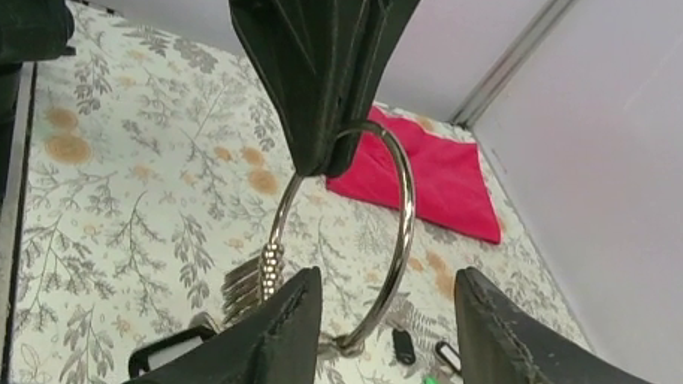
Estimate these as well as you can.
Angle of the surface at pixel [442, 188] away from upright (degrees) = 89 deg
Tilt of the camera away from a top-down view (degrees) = 55 deg
